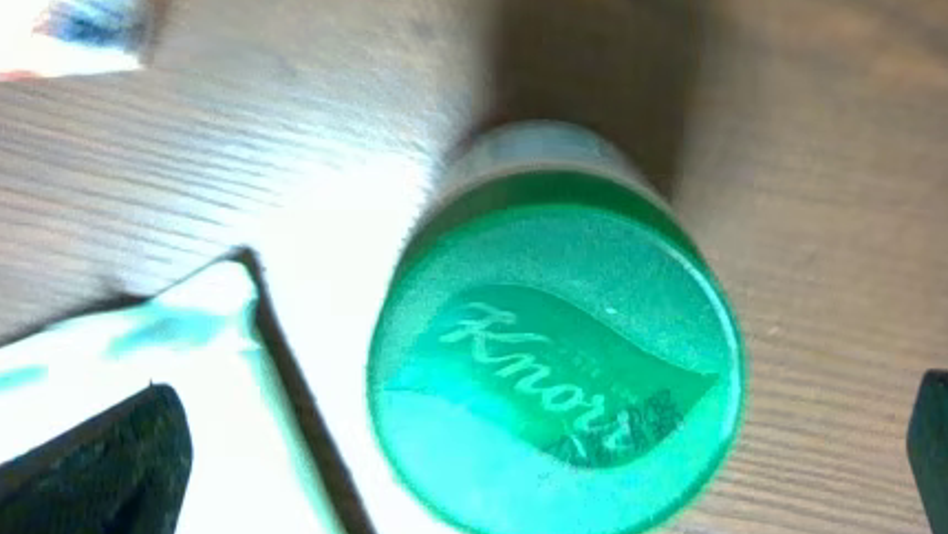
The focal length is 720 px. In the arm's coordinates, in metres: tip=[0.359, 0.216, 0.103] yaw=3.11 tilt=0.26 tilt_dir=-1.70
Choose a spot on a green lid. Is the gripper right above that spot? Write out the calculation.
Green lid: pixel (554, 378)
Spot straight below the gripper: (531, 360)
Gap right in the picture: about 0.004 m
Gap up in the picture: about -0.003 m
Picture right, in the arm's axes = (cos(yaw), sin(yaw)) = (cos(3.11), sin(3.11)) = (-1.000, 0.032)
Picture up, in the arm's axes = (-sin(yaw), cos(yaw)) = (-0.032, -1.000)
Move = gap right * picture right + gap up * picture up = 0.004 * (-1.000, 0.032) + (-0.003) * (-0.032, -1.000) = (-0.004, 0.003) m
Target = tip + move = (0.359, 0.216) + (-0.004, 0.003) = (0.355, 0.219) m
Distance to move = sqrt((-0.004)^2 + 0.003^2) = 0.005 m
Lined up (within 0.02 m)? 0.005 < 0.02, so yes
